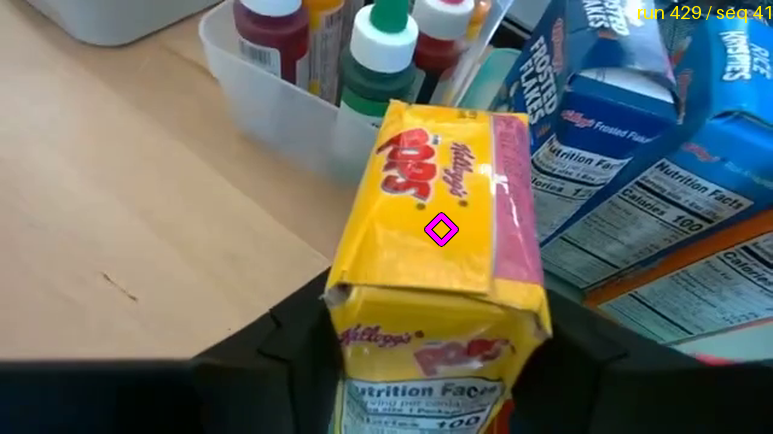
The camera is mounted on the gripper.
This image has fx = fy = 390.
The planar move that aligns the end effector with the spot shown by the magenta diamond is 0 mm right and 26 mm up.
